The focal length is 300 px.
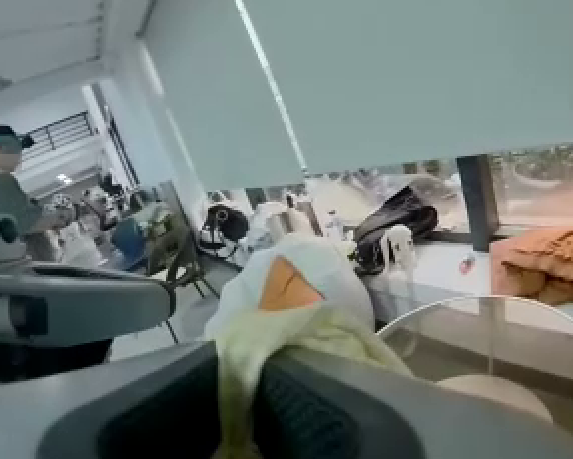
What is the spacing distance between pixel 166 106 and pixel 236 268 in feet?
5.870

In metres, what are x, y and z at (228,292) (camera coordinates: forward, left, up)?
(1.676, 0.321, -0.358)

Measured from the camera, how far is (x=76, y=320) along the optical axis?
0.445 ft

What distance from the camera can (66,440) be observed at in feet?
0.151

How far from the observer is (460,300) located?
867 mm

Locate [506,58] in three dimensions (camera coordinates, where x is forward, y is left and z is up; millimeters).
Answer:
(693, -635, 457)

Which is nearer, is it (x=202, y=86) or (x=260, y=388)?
(x=260, y=388)

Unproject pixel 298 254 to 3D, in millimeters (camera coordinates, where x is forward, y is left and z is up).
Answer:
(1448, -58, -119)

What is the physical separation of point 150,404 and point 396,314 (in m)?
1.350

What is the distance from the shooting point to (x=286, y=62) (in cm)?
133.8

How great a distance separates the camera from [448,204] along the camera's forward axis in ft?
4.163

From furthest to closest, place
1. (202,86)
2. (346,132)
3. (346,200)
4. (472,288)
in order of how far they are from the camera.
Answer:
1. (202,86)
2. (346,200)
3. (346,132)
4. (472,288)

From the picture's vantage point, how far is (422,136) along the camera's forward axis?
1.028 metres

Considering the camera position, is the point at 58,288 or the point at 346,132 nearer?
the point at 58,288

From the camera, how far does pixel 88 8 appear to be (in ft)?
6.801

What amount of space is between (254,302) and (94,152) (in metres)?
4.909

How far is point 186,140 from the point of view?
2783 millimetres

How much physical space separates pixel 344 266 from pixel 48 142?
5.699m

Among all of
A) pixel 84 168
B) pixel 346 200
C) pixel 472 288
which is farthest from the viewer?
pixel 84 168

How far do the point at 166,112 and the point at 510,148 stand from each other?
9.518ft

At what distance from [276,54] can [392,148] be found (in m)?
0.744

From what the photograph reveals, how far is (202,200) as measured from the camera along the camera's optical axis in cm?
309.1

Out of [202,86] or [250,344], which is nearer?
[250,344]
